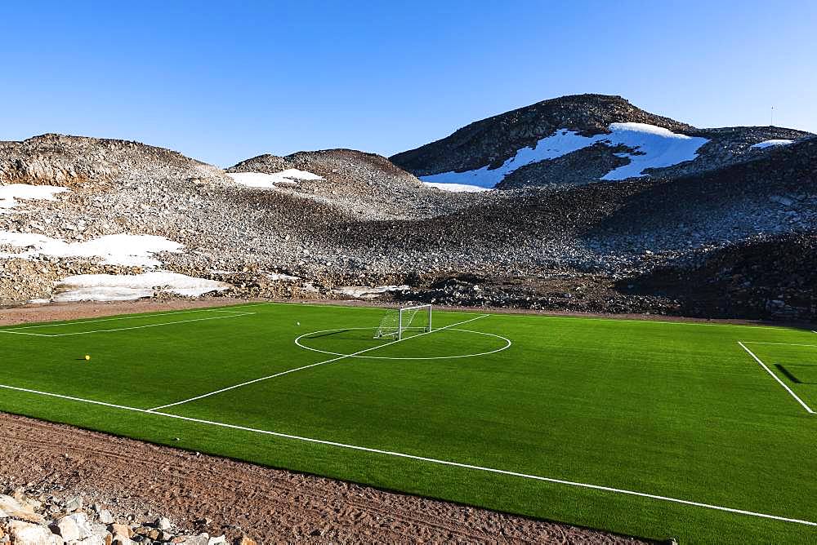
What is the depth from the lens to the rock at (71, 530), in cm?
518.2
